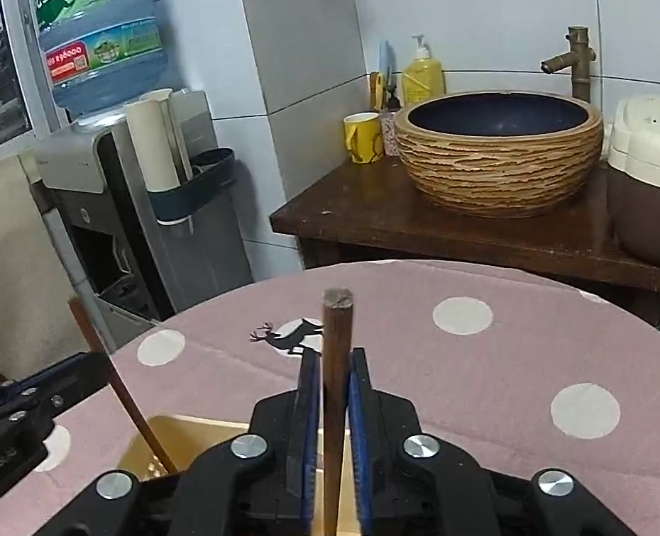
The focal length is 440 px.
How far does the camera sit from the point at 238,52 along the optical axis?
2.428 ft

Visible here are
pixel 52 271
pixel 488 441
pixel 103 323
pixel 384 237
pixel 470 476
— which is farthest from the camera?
pixel 103 323

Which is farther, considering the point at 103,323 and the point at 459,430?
the point at 103,323

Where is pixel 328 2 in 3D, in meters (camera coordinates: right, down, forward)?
(-0.005, -0.606, 0.867)

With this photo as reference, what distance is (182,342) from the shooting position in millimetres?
539

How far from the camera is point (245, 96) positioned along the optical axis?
79.0 cm

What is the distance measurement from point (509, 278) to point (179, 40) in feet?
2.573

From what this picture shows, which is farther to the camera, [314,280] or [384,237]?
[384,237]

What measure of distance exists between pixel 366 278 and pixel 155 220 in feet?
1.474

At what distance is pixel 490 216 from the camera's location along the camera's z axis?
0.663 metres

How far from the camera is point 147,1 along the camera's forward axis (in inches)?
27.35

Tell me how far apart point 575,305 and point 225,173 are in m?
0.646

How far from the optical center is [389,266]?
60.6cm

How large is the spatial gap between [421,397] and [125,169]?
630 millimetres

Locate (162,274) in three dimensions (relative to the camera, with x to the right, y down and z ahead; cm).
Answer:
(-33.9, 1.4, 83.8)

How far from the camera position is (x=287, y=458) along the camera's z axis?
77 mm

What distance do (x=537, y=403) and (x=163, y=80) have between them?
89.9 centimetres

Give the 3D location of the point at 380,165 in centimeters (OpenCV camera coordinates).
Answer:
(11.2, -23.0, 95.9)

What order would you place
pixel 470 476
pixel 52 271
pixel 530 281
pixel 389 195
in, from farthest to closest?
pixel 52 271 → pixel 389 195 → pixel 530 281 → pixel 470 476

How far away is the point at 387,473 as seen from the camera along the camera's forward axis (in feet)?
0.243

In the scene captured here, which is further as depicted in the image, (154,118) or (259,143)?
(259,143)

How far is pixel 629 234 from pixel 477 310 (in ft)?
0.818

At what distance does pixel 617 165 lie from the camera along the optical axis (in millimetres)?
466
